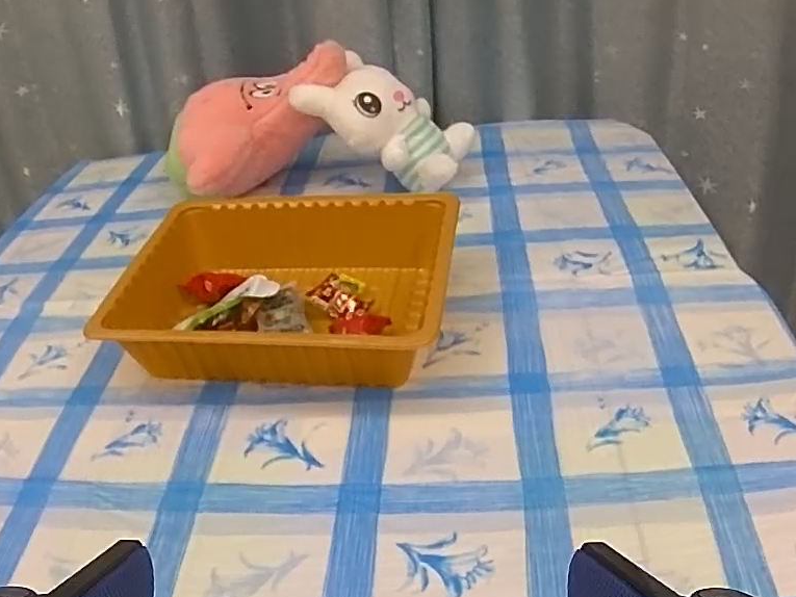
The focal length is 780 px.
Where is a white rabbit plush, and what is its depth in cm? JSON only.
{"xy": [371, 109], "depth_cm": 76.8}
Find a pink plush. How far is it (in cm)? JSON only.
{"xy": [238, 133], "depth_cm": 80.2}
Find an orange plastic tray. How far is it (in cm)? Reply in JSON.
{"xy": [394, 245], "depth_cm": 68.7}
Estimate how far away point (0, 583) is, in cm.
45.4
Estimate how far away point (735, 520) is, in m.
0.431
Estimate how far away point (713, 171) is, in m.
1.035
